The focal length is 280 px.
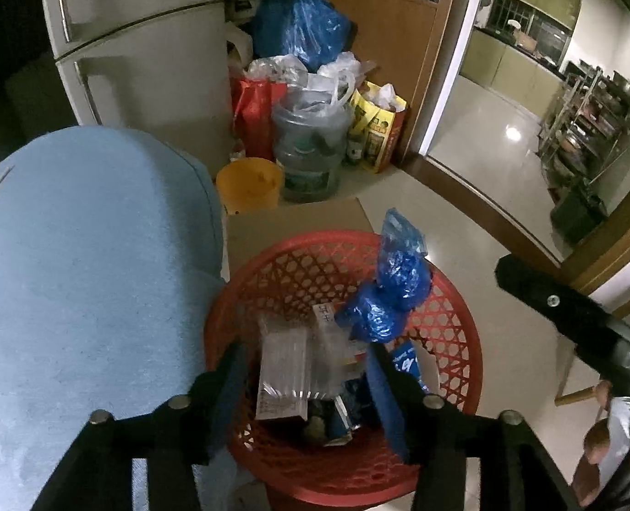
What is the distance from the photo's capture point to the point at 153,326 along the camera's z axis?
156 millimetres

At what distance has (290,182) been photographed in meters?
0.975

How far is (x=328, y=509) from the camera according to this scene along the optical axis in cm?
22.9

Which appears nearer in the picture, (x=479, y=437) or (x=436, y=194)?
(x=479, y=437)

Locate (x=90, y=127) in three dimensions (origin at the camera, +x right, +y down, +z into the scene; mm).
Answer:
(-347, -211, 305)

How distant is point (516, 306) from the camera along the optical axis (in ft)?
2.939

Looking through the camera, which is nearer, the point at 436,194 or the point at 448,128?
the point at 436,194

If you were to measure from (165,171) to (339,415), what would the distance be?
0.314m

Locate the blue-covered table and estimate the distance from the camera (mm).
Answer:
(75,260), 176 mm

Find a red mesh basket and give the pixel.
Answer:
(451, 329)

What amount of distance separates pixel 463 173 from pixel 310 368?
1448 millimetres

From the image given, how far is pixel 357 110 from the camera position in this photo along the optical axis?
0.985 m

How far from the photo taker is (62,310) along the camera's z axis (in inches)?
5.95

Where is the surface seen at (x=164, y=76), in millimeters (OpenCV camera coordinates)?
(-421, -526, 608)

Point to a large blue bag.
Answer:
[300,22]

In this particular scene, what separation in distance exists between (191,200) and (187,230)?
2.01 inches

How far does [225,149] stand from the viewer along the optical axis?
3.276 feet

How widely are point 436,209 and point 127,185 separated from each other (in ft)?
3.779

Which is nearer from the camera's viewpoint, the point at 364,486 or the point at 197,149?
the point at 364,486

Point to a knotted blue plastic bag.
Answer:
(391, 292)

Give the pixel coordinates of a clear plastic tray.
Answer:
(286, 365)

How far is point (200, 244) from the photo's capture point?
0.231m

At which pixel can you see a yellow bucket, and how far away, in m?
[249,182], 0.864 m
